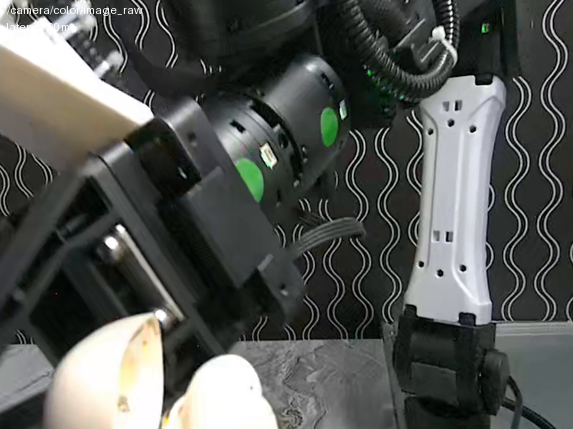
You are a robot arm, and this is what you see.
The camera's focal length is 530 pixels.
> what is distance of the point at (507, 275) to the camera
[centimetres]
77.7 centimeters
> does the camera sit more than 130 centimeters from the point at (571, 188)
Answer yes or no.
no
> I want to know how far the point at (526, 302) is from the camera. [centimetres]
78.4 centimeters
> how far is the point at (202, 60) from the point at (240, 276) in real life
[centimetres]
9.2 centimeters
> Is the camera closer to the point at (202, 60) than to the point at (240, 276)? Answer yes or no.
no
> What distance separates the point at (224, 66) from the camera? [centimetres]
20.0 centimeters
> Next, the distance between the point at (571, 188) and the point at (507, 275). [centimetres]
13.4 centimeters
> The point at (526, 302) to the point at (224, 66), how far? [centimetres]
70.6 centimeters
